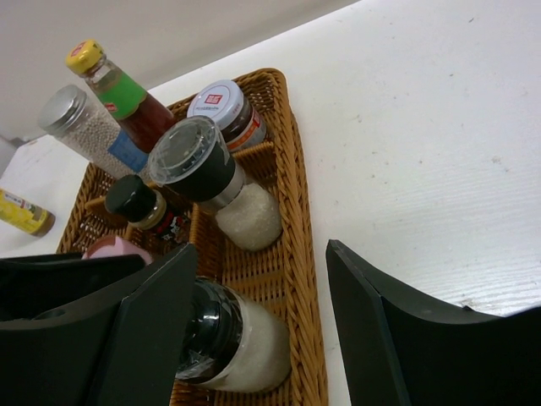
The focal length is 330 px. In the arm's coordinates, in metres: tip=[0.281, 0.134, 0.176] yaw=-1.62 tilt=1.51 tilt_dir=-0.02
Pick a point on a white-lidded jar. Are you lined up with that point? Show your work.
White-lidded jar: at (222, 101)
Going straight down, the gripper lands at: (350, 334)
Error right in the image ≈ -0.066 m
Error up in the image ≈ 0.196 m
Image right, in the arm's axes = (cos(yaw), sin(yaw)) = (cos(-1.62), sin(-1.62)) = (-0.049, -0.999)
Image up, in the arm's axes = (-sin(yaw), cos(yaw)) = (0.999, -0.049)
Move = error right × image right + error up × image up = -0.066 × (-0.049, -0.999) + 0.196 × (0.999, -0.049) = (0.199, 0.056) m
Goal = tip + move = (0.281, 0.134) + (0.199, 0.056) = (0.480, 0.190) m
Distance to move = √(0.199² + 0.056²) = 0.207 m
Lined up (within 0.02 m)? 0.207 ≥ 0.02, so no
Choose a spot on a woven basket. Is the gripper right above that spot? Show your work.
Woven basket: at (276, 275)
Going straight down, the gripper lands at: (350, 334)
Error right in the image ≈ -0.058 m
Error up in the image ≈ 0.057 m
Image right, in the arm's axes = (cos(yaw), sin(yaw)) = (cos(-1.62), sin(-1.62)) = (-0.049, -0.999)
Image up, in the arm's axes = (-sin(yaw), cos(yaw)) = (0.999, -0.049)
Move = error right × image right + error up × image up = -0.058 × (-0.049, -0.999) + 0.057 × (0.999, -0.049) = (0.060, 0.055) m
Goal = tip + move = (0.281, 0.134) + (0.060, 0.055) = (0.341, 0.189) m
Distance to move = √(0.060² + 0.055²) = 0.081 m
Lined up (within 0.02 m)? 0.081 ≥ 0.02, so no
